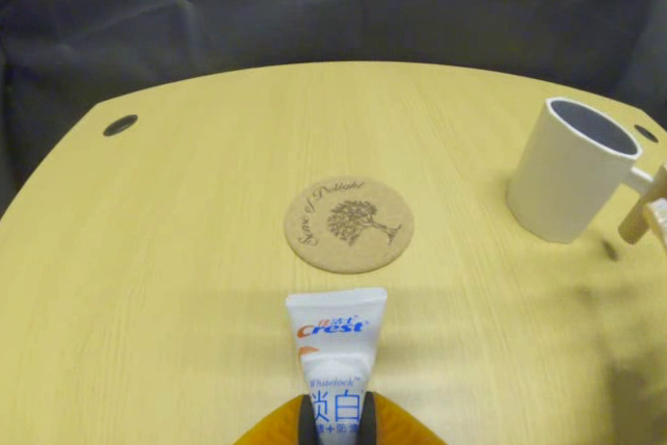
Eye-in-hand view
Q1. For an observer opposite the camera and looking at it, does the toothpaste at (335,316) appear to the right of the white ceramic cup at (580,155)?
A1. yes

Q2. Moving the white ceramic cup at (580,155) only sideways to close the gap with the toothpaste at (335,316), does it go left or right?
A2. left

